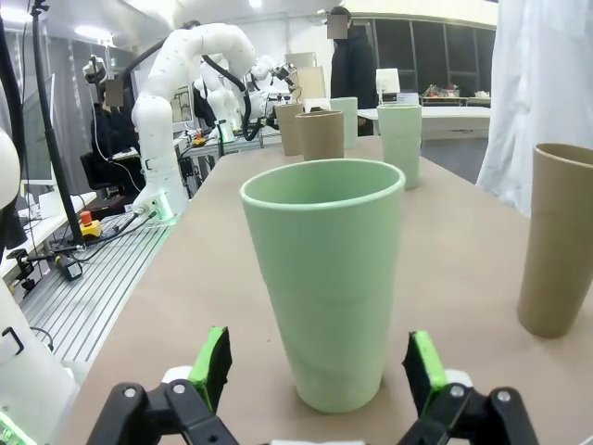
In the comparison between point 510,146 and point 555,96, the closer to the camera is point 555,96.
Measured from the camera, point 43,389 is 32.7 cm away.
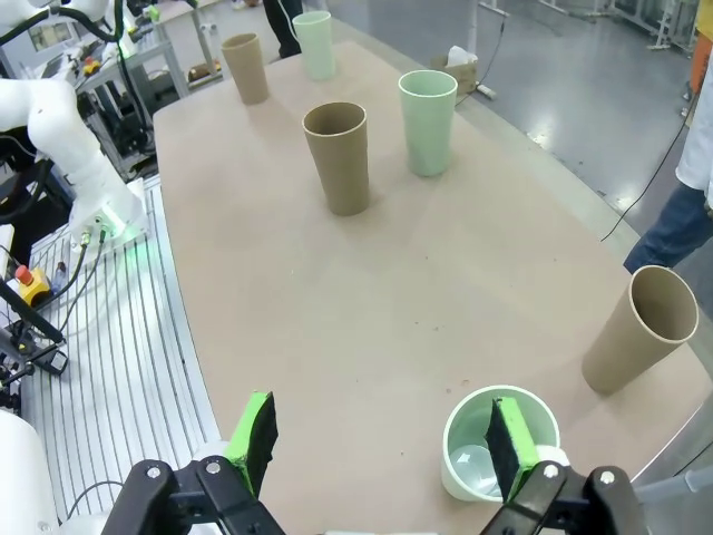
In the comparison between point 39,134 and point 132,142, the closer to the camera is point 39,134.
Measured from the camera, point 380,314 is 51.1 cm away.
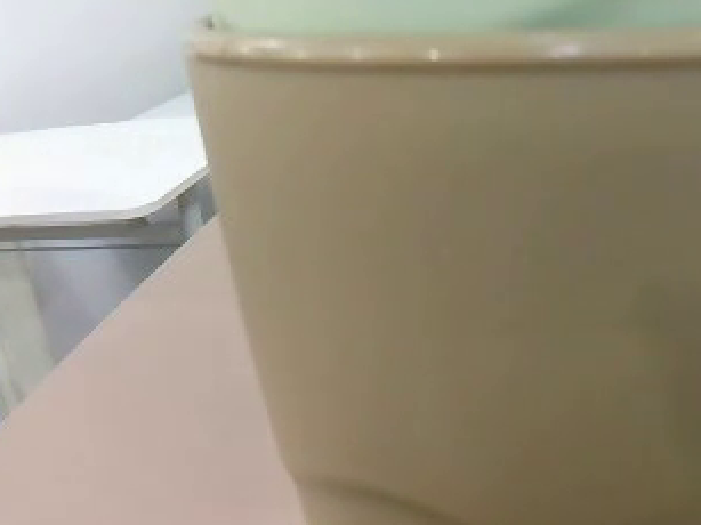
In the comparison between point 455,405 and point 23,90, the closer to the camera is point 455,405.
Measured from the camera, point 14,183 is 134.1 cm away.
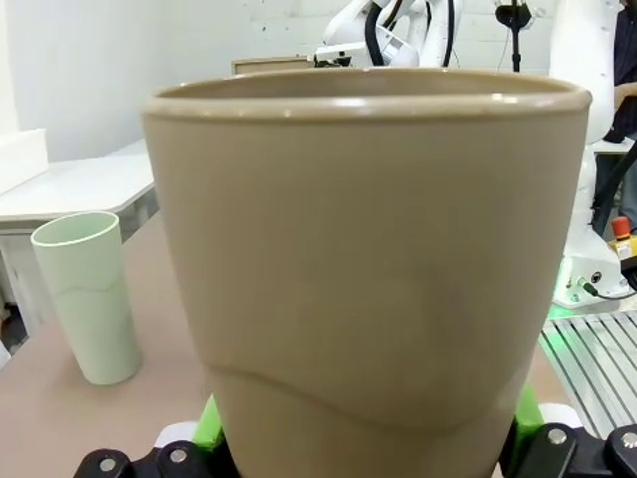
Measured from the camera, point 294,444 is 8.1 cm away.
